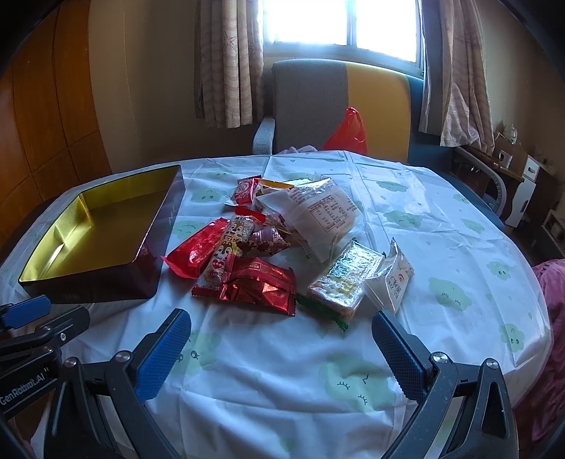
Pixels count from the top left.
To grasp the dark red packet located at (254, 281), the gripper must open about 4.1 cm.
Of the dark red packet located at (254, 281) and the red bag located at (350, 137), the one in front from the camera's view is the dark red packet.
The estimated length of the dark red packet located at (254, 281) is 7.2 cm.
